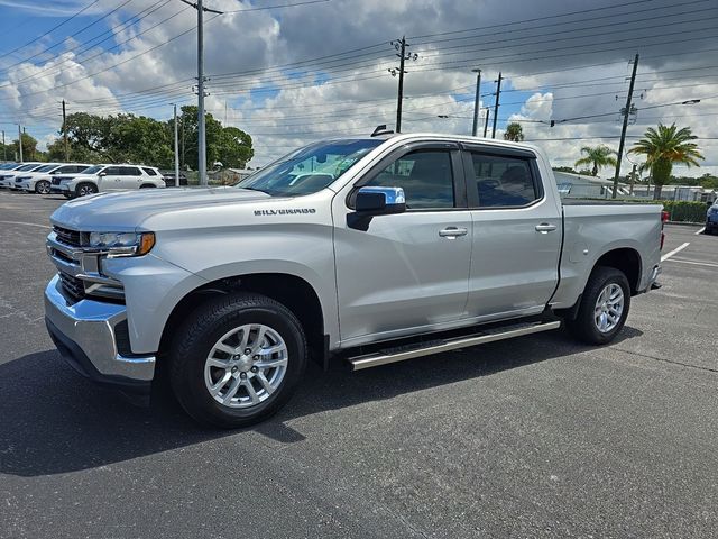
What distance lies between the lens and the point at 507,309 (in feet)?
15.3

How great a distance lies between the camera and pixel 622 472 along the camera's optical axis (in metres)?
3.09

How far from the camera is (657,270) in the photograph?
5906 millimetres

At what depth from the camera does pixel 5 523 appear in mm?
2451

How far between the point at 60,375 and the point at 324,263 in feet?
7.69

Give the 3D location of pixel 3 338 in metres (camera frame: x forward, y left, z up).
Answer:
(4.95, 3.28, -0.64)

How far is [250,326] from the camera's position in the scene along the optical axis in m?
3.33

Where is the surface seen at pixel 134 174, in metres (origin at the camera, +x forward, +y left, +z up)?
(27.00, 11.34, 4.78)

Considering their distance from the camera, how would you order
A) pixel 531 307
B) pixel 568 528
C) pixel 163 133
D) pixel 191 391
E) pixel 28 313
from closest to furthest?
pixel 568 528 → pixel 191 391 → pixel 531 307 → pixel 28 313 → pixel 163 133

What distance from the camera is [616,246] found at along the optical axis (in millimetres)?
5336

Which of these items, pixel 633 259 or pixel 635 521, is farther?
pixel 633 259

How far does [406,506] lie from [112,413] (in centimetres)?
208

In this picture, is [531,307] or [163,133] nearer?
[531,307]

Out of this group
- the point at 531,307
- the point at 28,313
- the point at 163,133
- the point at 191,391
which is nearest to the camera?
the point at 191,391

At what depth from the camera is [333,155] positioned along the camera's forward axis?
13.7ft

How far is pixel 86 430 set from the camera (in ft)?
10.9

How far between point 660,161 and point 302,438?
153 feet

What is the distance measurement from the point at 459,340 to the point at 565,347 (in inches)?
68.9

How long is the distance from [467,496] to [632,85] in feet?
113

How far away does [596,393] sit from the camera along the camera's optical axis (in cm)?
422

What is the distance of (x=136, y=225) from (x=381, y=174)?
1.71 metres

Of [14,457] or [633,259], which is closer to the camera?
[14,457]

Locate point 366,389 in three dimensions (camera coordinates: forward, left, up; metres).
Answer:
(4.17, -0.06, -0.93)
